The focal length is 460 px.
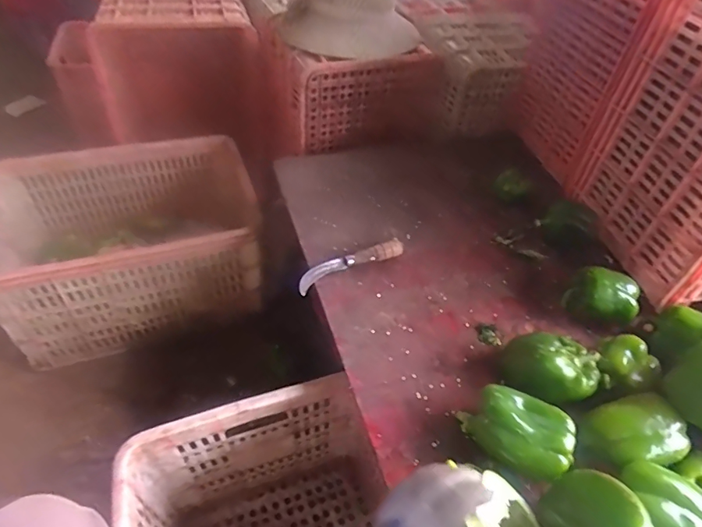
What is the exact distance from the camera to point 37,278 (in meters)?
1.021

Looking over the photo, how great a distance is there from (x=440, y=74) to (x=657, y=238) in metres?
0.738

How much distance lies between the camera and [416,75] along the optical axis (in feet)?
4.088

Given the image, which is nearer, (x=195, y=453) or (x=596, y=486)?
(x=596, y=486)

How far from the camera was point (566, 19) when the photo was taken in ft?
3.295

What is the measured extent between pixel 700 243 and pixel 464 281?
0.347 meters

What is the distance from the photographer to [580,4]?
0.959 meters

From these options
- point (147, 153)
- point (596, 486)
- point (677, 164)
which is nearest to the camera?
point (596, 486)

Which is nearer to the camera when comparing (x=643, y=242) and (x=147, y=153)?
(x=643, y=242)

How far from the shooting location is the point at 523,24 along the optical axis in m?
1.381

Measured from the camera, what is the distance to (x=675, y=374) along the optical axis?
0.558 m

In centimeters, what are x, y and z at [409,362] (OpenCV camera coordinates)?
(8.5, 14.2, 65.7)

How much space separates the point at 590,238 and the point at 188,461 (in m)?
0.800

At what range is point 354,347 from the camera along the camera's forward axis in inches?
26.43

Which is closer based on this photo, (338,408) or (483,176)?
(338,408)

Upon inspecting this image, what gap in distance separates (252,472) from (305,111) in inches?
35.46

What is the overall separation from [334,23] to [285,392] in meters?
1.093

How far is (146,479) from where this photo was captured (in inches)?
27.13

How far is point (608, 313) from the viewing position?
0.693 meters

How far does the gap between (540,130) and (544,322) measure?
602 millimetres

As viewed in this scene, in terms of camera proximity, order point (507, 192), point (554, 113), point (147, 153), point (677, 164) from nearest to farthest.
point (677, 164), point (507, 192), point (554, 113), point (147, 153)

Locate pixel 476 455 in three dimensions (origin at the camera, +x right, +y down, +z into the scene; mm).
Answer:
(154, 237, 564)

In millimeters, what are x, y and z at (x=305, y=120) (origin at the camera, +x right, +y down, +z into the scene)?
(-127, -398, 1271)
